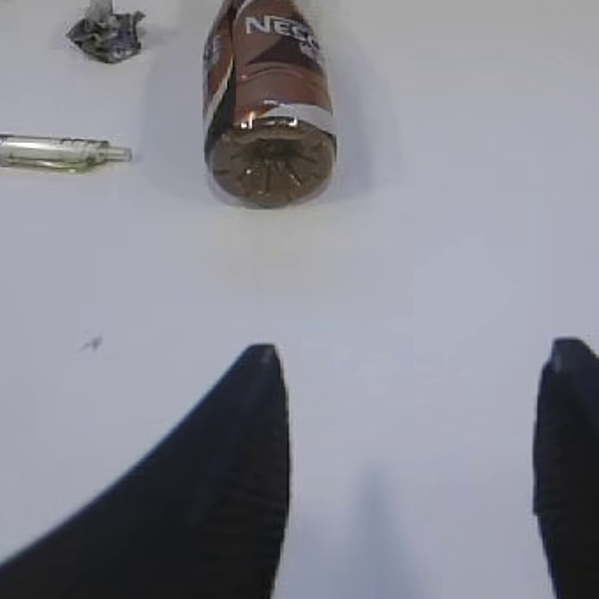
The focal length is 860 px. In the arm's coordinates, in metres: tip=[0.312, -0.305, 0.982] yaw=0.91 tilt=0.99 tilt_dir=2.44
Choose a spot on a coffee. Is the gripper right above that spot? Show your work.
Coffee: pixel (265, 78)
Going straight down, the gripper lands at: (365, 586)
Offset right in the picture ≈ -0.047 m
Offset up in the picture ≈ 0.195 m
Picture right, in the arm's axes = (cos(yaw), sin(yaw)) = (cos(0.91), sin(0.91)) = (0.614, 0.790)
Picture up, in the arm's axes = (-sin(yaw), cos(yaw)) = (-0.790, 0.614)
Move = offset right × picture right + offset up × picture up = -0.047 × (0.614, 0.790) + 0.195 × (-0.790, 0.614) = (-0.183, 0.083) m
Target = tip + move = (0.312, -0.305) + (-0.183, 0.083) = (0.129, -0.222) m
Distance to move = √((-0.183)² + 0.083²) = 0.201 m
Lined up (within 0.02 m)? 0.201 ≥ 0.02, so no
